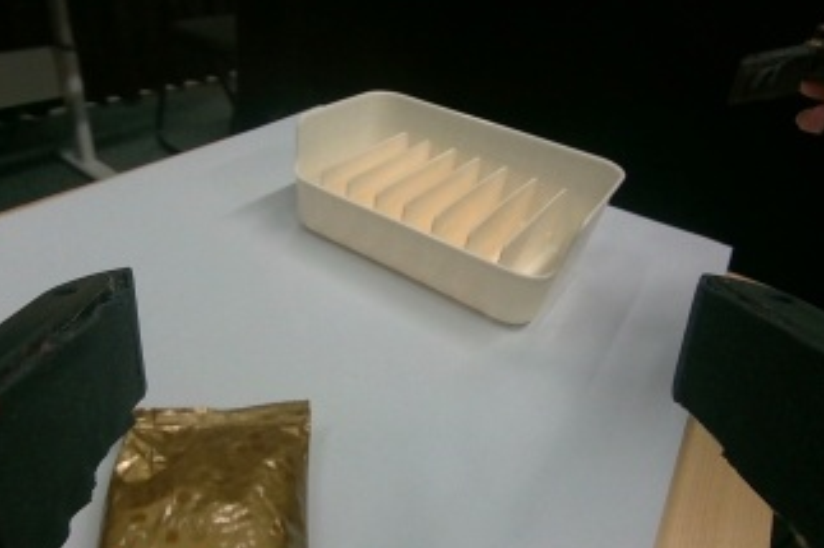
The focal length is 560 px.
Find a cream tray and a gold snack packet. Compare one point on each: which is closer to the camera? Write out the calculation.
Cream tray: at (452, 215), depth ≈ 40.2 cm
Gold snack packet: at (207, 485), depth ≈ 24.3 cm
Depths: 24.3 < 40.2
Closer to the camera: gold snack packet
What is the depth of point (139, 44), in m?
2.320
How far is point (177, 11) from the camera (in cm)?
238.2
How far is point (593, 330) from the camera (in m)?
0.406
